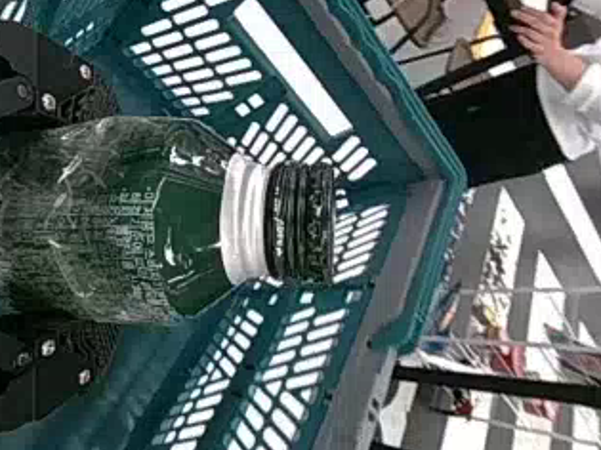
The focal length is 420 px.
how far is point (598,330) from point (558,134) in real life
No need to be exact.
381 centimetres
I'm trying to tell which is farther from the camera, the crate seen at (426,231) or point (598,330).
Point (598,330)
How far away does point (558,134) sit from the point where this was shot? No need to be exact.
114 centimetres
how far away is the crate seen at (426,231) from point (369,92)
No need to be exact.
12 centimetres
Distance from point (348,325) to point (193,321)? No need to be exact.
19 centimetres
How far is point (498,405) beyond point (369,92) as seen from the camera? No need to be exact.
221 centimetres
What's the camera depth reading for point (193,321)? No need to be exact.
43 centimetres
